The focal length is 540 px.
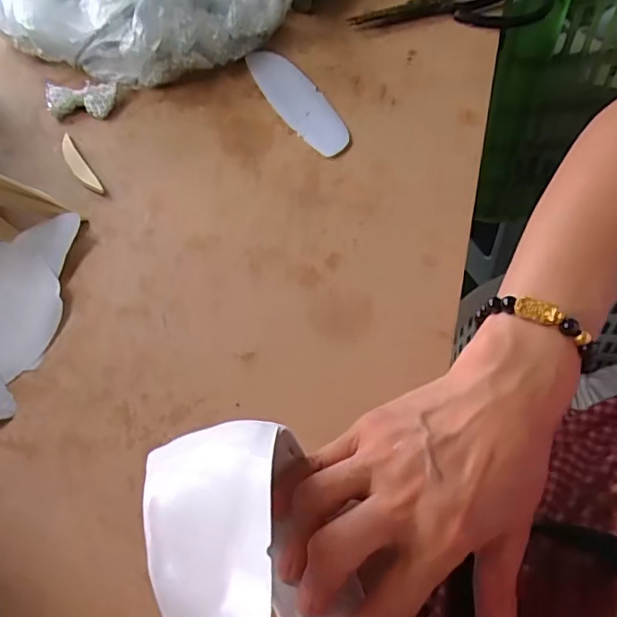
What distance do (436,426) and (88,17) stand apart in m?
0.394

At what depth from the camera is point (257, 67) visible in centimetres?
46.9

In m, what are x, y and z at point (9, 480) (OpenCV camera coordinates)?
(-0.154, 0.089, 0.279)

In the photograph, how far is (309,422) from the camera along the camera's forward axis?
0.283m

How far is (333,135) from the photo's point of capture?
41.8cm

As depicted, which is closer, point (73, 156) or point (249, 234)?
point (249, 234)

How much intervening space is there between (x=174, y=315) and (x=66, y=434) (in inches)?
3.55

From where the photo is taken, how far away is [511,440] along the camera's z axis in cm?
24.0

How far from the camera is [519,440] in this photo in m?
0.242

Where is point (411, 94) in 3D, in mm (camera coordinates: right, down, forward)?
(84, -174, 440)

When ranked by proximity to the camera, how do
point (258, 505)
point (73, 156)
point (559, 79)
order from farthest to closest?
point (559, 79)
point (73, 156)
point (258, 505)

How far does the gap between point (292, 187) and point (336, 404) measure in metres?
0.173

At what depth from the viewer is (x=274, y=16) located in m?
0.480

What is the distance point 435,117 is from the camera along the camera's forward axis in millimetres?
424

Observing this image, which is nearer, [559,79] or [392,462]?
[392,462]

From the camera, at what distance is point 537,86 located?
1.967 ft

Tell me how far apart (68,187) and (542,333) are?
338 mm

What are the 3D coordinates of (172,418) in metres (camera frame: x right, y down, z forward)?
(-0.074, 0.060, 0.295)

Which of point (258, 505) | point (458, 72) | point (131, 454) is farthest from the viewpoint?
point (458, 72)

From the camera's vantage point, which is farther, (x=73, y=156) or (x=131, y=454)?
(x=73, y=156)

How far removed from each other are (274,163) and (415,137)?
4.30 inches

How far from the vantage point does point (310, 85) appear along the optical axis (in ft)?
1.470

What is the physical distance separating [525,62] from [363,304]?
390 millimetres
